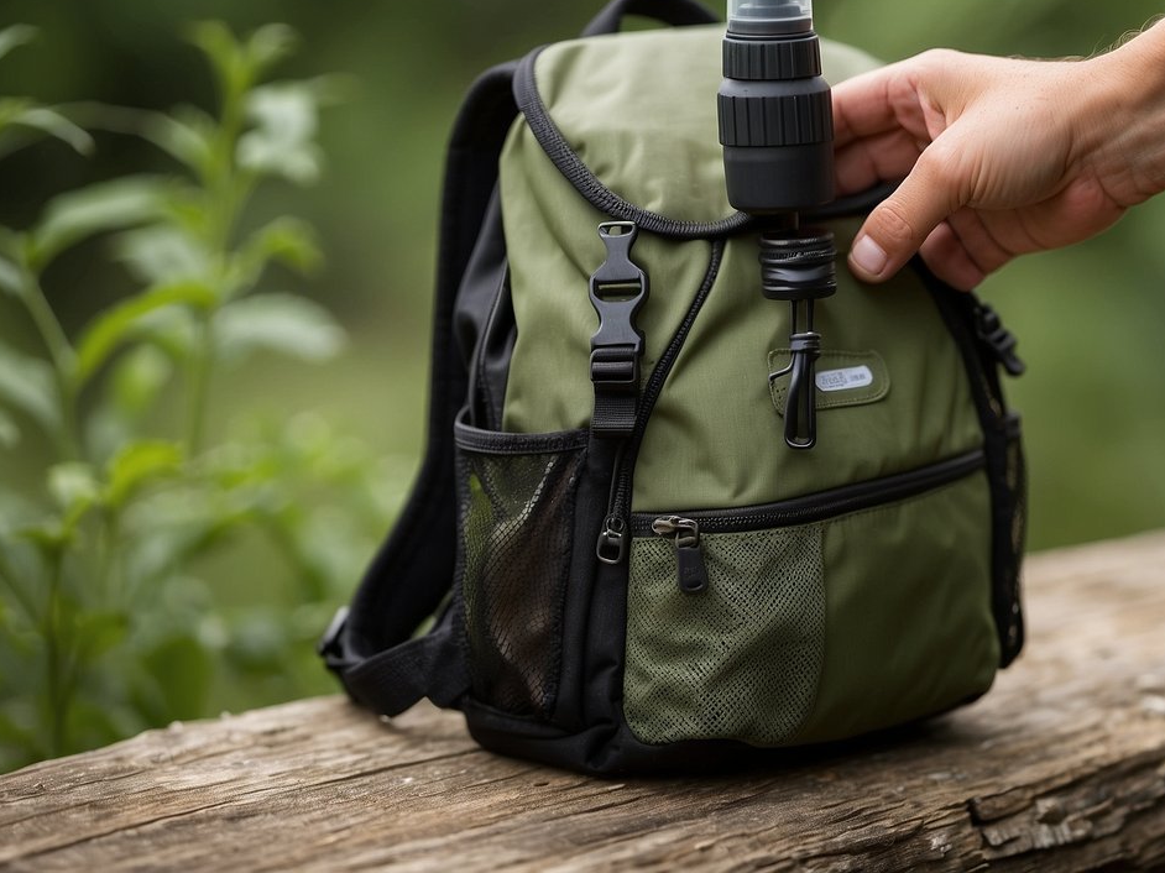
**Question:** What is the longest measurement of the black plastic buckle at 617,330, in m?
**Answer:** 0.089 meters.

